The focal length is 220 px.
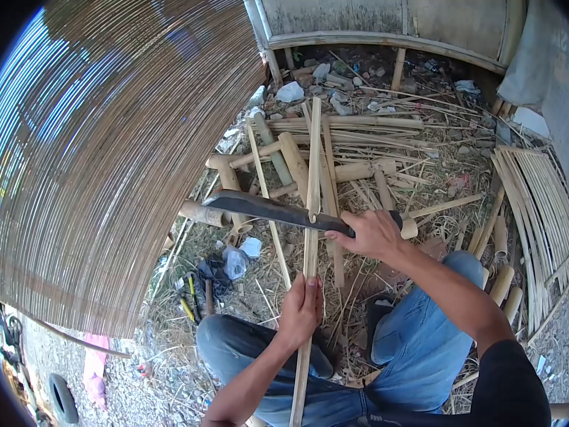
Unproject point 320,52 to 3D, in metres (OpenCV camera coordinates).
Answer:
(0.349, -1.724, 1.851)

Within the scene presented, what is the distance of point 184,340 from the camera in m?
0.846

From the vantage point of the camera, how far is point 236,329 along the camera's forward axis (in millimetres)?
407

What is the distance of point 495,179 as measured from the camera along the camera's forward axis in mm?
740

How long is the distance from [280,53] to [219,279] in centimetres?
182.4

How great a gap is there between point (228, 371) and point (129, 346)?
1.058 metres

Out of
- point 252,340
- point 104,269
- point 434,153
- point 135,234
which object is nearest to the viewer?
point 252,340

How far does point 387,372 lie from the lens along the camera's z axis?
0.344 meters

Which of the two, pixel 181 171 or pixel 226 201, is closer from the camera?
pixel 226 201

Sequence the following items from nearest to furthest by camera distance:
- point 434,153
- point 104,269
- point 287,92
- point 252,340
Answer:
point 252,340 → point 104,269 → point 434,153 → point 287,92

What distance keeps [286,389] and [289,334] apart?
150mm

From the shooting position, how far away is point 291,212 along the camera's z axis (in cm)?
39.2

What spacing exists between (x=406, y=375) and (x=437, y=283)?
0.723 ft

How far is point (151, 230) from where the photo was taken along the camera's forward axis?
94.1 centimetres

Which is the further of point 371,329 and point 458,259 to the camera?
point 371,329

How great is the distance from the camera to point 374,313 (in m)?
0.737

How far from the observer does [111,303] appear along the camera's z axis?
29.03 inches

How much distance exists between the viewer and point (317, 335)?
0.759 meters

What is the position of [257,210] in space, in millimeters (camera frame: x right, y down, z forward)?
(-47, -6, 378)

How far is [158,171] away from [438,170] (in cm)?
139.0

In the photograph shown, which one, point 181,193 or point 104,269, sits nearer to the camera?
point 104,269

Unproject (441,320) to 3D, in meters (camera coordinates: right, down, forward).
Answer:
(0.307, 0.212, 0.310)

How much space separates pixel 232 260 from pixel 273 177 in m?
0.479
